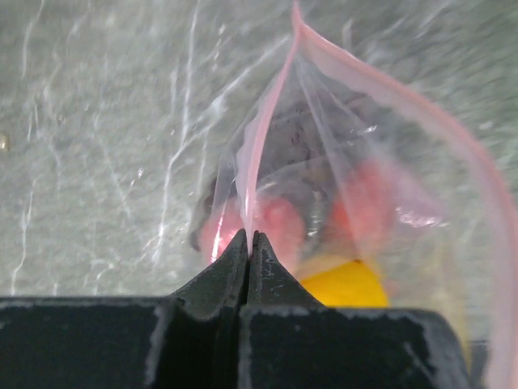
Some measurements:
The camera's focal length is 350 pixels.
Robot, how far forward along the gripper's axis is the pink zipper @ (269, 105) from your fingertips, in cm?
16.5 cm or so.

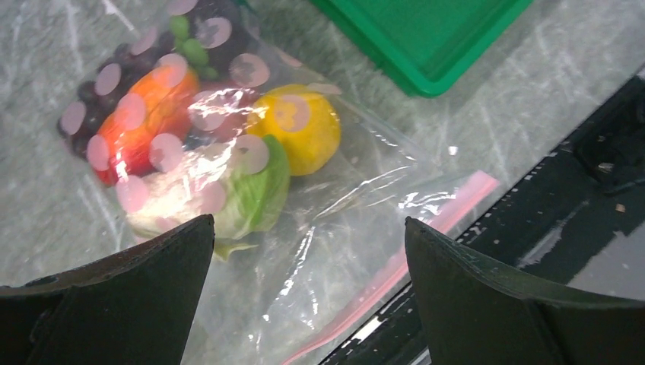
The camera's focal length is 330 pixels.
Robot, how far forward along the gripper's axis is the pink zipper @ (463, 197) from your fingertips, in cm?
4.5 cm or so.

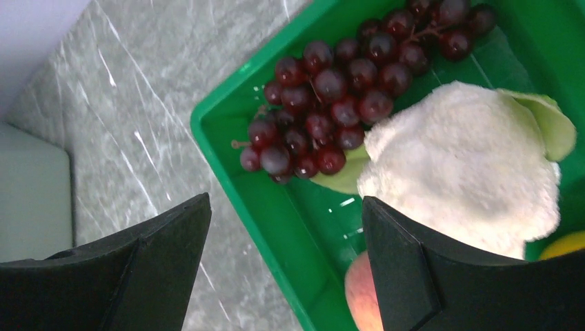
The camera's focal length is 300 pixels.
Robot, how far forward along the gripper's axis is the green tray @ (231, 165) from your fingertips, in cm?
7.5 cm or so.

